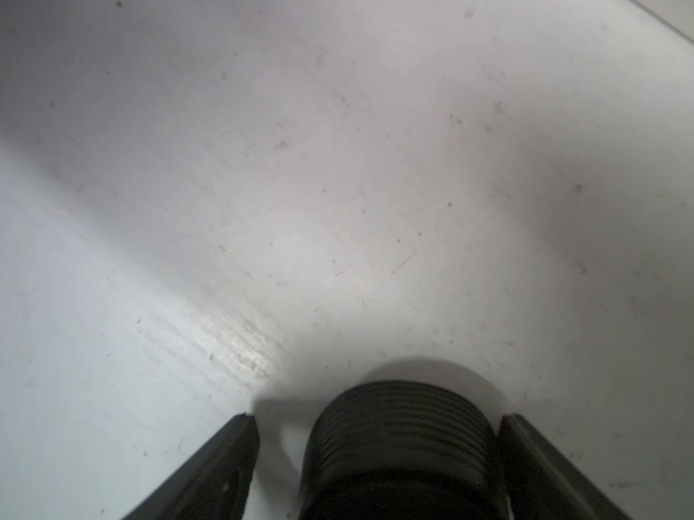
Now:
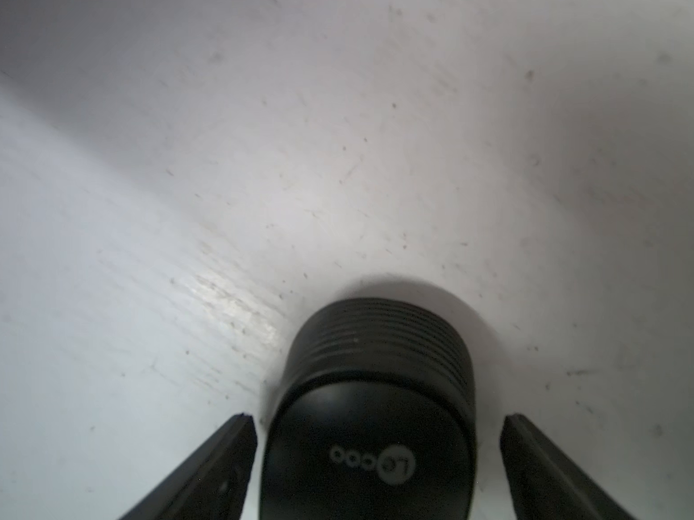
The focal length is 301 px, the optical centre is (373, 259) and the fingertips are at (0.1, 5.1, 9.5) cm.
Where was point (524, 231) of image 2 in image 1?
[569, 336]
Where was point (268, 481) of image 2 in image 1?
out of view
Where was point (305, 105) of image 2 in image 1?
[364, 196]
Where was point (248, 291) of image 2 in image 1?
[289, 374]
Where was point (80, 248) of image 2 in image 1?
[118, 316]
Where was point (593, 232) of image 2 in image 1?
[637, 341]
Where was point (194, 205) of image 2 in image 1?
[244, 283]
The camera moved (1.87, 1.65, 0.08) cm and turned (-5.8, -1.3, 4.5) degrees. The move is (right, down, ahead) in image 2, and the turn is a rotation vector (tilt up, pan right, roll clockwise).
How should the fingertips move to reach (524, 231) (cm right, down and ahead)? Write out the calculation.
In image 1: (569, 336)
Lens distortion: small, but non-square pixels can throw off triangulation
Estimated depth ~ 9.7 cm
Right of the camera = (x - centre x) * depth / focal length = (524 - 373) * 9.7 / 301 = 4.9 cm
Down from the camera = (y - centre y) * depth / focal length = (231 - 259) * 9.7 / 301 = -0.9 cm
From the fingertips = (right, down, depth) - fingertips = (4.9, -0.9, 9.7) - (0.1, 5.1, 9.5) = (4.8, -6.0, 0.2) cm
Between the fingers? no
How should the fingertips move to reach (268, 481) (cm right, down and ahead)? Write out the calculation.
In image 1: out of view, so can't triangulate
Estimated depth ~ 8.1 cm
Right of the camera ~ -2.8 cm
Down from the camera ~ 5.6 cm
From the fingertips = (right, down, depth) - fingertips = (-2.8, 5.6, 8.1) - (0.1, 5.1, 9.5) = (-2.9, 0.5, -1.4) cm
Between the fingers? maybe
